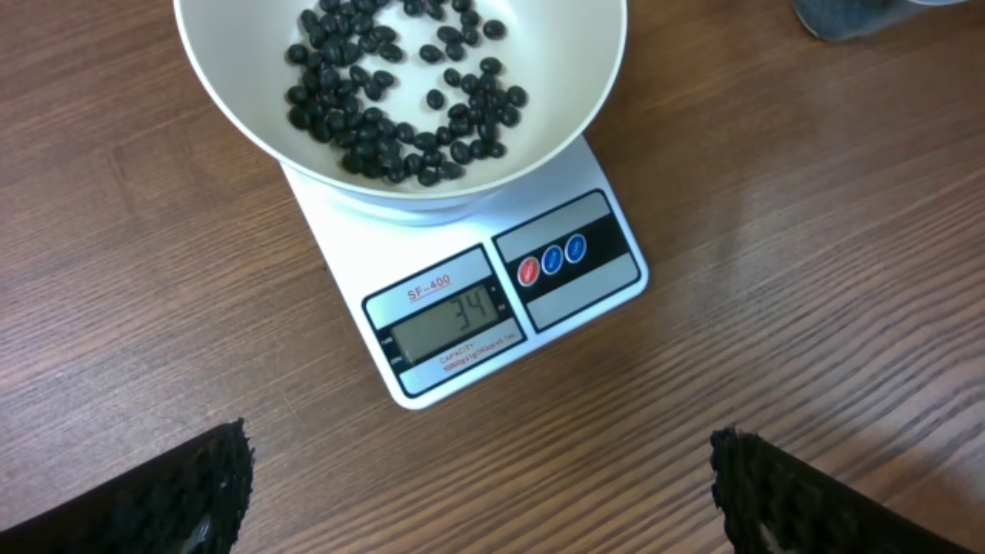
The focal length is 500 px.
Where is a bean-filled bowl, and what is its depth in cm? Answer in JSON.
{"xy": [411, 99], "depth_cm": 24.6}
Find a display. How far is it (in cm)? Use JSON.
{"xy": [464, 314], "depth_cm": 25.4}
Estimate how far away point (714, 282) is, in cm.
29.7
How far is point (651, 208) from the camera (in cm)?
29.9
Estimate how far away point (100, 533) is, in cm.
6.1
